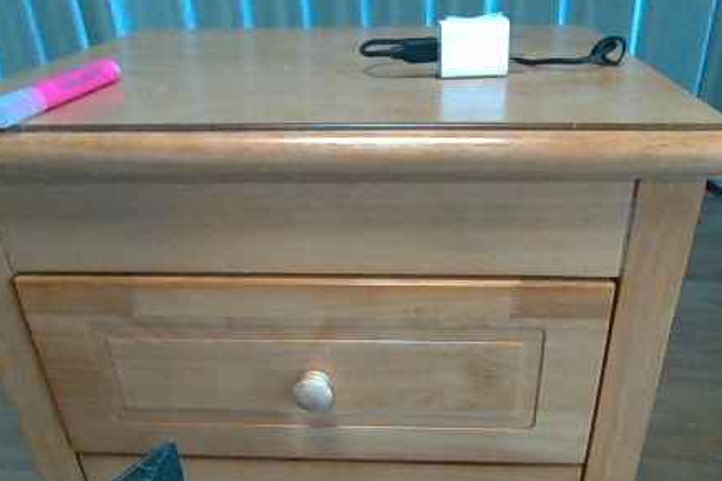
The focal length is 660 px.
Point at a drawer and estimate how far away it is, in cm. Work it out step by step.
Position in the image: (443, 370)
Endpoints: (44, 366), (599, 372)
Size in pixels = √((599 - 44)² + (372 - 366)²) = 555 px
Actual size ≈ 36.6 cm
Distance = focal length × actual size / size in pixels = 660 × 36.6 / 555 = 43.5 cm
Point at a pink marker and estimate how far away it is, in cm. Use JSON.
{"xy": [4, 111], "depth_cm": 36.5}
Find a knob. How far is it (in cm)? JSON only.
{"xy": [314, 395], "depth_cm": 42.3}
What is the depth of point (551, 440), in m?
0.46
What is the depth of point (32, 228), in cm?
39.2
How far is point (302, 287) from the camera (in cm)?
40.1
